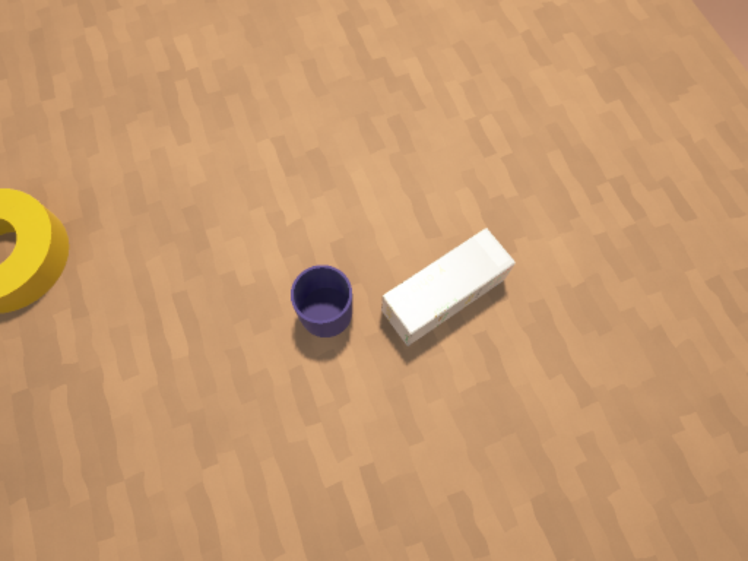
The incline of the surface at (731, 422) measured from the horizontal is 0°.
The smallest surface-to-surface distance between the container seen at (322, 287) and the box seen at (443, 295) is 1.5 cm.
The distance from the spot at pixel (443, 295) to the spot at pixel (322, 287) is 7.0 cm.
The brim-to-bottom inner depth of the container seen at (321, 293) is 2.9 cm.
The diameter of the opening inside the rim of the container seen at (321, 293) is 2.8 cm.
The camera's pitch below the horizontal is 70°.
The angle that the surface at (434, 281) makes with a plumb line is 90°.
